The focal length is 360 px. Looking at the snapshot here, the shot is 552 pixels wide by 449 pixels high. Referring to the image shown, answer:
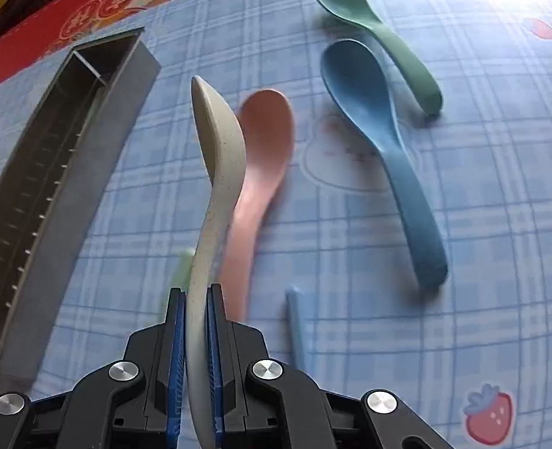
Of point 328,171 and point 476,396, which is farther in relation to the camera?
point 328,171

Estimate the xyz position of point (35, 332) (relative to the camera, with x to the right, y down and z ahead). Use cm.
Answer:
(-15.2, 7.3, 19.2)

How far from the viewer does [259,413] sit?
6.9 cm

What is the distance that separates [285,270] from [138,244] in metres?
0.10

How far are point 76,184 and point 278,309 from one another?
0.498 feet

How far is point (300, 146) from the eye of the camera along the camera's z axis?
20.8cm

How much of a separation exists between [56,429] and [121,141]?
231 mm

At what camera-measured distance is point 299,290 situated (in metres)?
0.17

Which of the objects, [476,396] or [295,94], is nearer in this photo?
[476,396]

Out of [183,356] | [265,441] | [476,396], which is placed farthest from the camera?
[476,396]

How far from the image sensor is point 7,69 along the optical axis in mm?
418

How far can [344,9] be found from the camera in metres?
0.23

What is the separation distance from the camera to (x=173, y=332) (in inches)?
3.48

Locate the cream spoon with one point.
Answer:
[215, 177]

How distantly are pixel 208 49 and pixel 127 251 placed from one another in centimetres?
17.4

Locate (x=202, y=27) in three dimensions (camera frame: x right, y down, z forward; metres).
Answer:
(-0.058, -0.174, 0.284)

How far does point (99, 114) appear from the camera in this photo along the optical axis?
0.710 feet

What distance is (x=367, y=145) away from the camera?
7.75 inches
